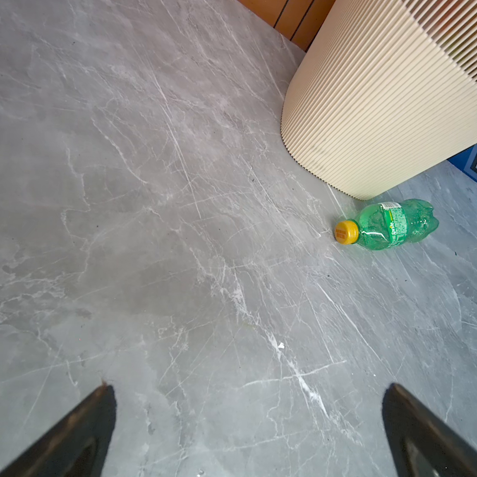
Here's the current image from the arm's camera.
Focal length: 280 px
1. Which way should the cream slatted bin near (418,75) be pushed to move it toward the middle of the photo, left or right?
Left
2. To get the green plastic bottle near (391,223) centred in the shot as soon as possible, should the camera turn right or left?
Right
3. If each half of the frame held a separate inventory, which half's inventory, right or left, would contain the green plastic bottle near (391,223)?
Right
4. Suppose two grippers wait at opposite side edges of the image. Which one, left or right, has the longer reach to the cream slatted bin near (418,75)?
Left
